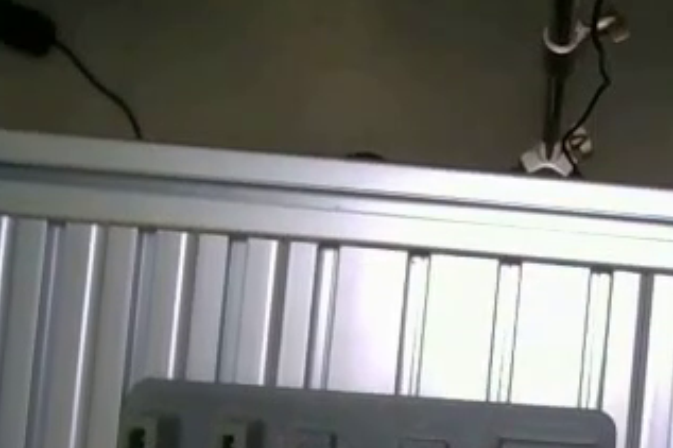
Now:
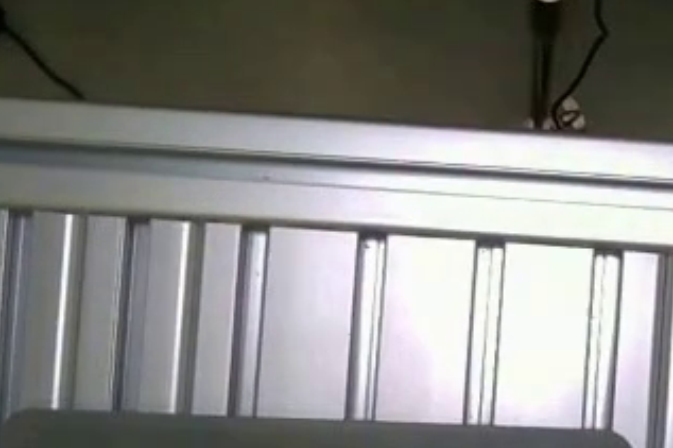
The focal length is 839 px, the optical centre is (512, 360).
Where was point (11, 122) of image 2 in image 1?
[142, 158]
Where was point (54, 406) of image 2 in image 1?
[169, 377]
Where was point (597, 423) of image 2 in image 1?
[590, 404]
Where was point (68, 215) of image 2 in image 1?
[184, 233]
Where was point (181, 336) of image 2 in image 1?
[269, 327]
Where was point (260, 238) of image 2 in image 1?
[331, 254]
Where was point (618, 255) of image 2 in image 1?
[608, 273]
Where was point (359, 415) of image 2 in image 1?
[406, 391]
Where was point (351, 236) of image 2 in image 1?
[402, 254]
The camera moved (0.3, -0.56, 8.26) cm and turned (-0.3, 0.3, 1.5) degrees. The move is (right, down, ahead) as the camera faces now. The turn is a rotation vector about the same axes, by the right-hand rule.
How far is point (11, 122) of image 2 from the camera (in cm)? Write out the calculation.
Same point in image 1: (142, 158)
Lens distortion: small
Corrected for the turn = (142, 158) rotated by (0.3, -0.3, -1.5) degrees = (131, 163)
Parallax in x = 131 − 11 = 120 px
Pixels from centre = 131 − 512 = -381 px
Depth = (focal length × move right − pixels from centre × move ahead) / parallax = (839 × 0.3 − (-381) × 8.26) / 120 = (251.7 − (-3147.06)) / 120 = 3398.76 / 120 = 28.3 cm
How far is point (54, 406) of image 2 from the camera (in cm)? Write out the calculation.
Same point in image 1: (169, 377)
Lens distortion: small
Corrected for the turn = (169, 377) rotated by (0.3, -0.3, -1.5) degrees = (164, 382)
Parallax in x = 164 − 54 = 110 px
Pixels from centre = 164 − 512 = -348 px
Depth = (focal length × move right − pixels from centre × move ahead) / parallax = (839 × 0.3 − (-348) × 8.26) / 110 = (251.7 − (-2874.48)) / 110 = 3126.18 / 110 = 28.4 cm
